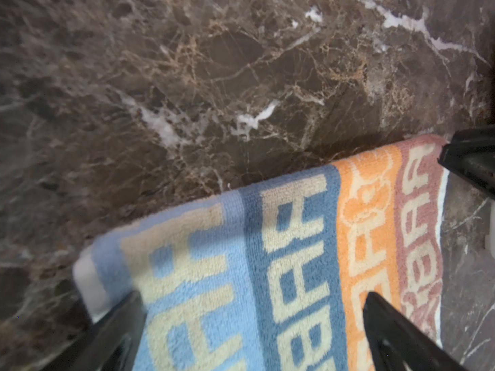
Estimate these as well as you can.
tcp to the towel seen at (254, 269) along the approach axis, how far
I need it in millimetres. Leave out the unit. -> 24
